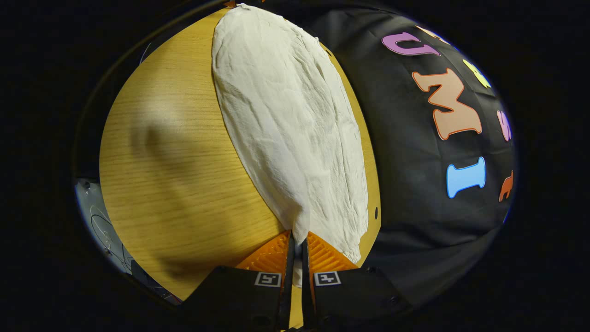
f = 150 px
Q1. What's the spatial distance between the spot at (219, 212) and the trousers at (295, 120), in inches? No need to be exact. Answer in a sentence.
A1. Taking depth into account, the spot at (219, 212) and the trousers at (295, 120) are 6 inches apart.

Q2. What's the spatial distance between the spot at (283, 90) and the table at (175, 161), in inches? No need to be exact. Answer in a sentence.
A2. Taking depth into account, the spot at (283, 90) and the table at (175, 161) are 6 inches apart.

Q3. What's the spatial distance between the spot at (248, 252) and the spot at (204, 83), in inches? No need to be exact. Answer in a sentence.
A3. Taking depth into account, the spot at (248, 252) and the spot at (204, 83) are 7 inches apart.

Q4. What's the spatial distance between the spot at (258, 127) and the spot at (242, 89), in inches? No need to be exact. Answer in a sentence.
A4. Taking depth into account, the spot at (258, 127) and the spot at (242, 89) are 2 inches apart.

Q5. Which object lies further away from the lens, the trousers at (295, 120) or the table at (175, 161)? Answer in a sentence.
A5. Ranking the trousers at (295, 120) and the table at (175, 161) by depth, the farther comes out as the trousers.

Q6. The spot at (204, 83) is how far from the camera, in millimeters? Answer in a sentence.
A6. In this image, the depth of the spot at (204, 83) is roughly 92 millimeters.

